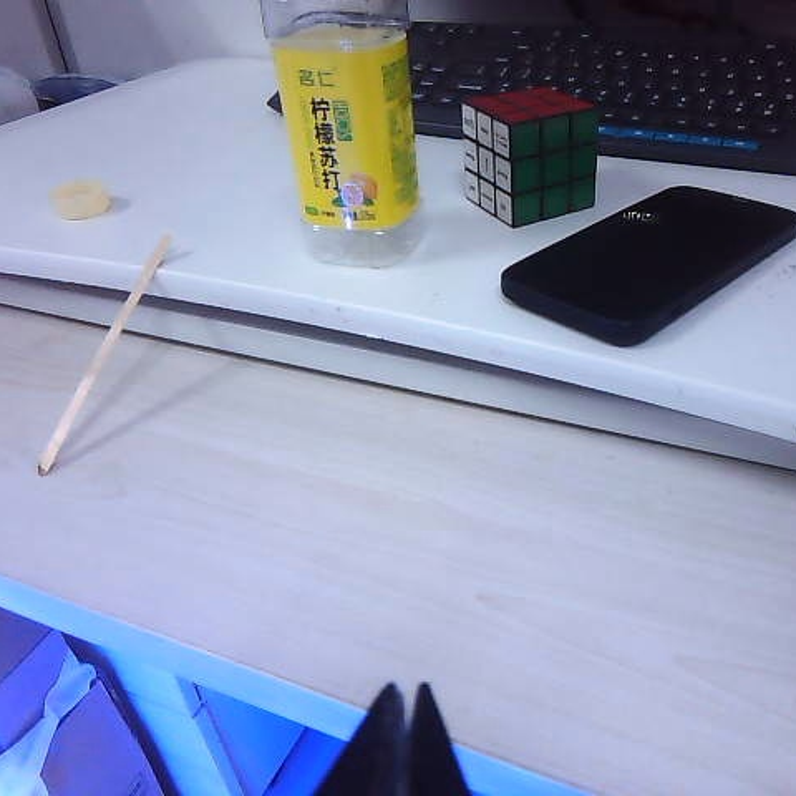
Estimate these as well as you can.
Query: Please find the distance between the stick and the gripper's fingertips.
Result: Estimated at 37.5 cm.
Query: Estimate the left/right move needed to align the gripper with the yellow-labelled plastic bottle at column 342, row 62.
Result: Looks like 5.9 cm left.
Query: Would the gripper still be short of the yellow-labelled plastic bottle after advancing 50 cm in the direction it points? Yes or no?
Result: no
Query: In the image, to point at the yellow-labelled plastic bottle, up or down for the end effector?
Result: Up.
